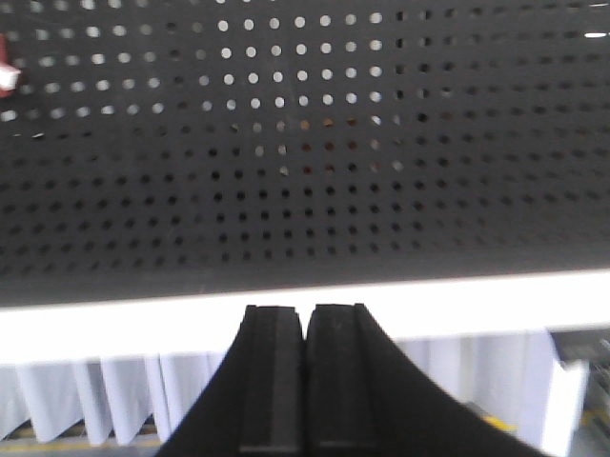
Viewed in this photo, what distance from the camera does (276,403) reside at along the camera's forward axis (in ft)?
0.25

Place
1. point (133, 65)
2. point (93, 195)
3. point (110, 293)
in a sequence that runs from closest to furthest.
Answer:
1. point (133, 65)
2. point (93, 195)
3. point (110, 293)

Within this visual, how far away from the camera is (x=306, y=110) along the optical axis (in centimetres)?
31.5

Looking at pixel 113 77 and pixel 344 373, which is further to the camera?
pixel 113 77

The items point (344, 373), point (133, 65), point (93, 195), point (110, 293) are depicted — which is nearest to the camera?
point (344, 373)

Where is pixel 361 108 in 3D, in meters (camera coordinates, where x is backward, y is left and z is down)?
(-0.315, -0.038, -0.071)

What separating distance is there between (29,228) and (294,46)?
0.751ft

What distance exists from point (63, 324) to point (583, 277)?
393mm

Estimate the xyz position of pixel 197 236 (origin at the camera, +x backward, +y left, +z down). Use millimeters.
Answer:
(-349, 79, 17)

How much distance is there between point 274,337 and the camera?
0.09 metres

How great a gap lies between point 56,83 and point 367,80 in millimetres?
201

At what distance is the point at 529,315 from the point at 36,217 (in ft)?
1.20

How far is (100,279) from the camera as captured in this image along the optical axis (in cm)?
36.0

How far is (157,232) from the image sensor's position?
346 millimetres

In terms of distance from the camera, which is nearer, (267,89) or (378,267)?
(267,89)

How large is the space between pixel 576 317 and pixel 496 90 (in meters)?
0.18

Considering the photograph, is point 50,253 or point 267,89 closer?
point 267,89

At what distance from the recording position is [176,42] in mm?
298

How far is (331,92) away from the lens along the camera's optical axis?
0.31 m

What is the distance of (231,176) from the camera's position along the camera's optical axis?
331 millimetres

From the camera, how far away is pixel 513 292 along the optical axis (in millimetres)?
360

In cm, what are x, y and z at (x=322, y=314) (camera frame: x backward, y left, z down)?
(-10.5, -0.4, 2.2)

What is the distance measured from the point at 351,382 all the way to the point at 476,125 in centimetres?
28.1
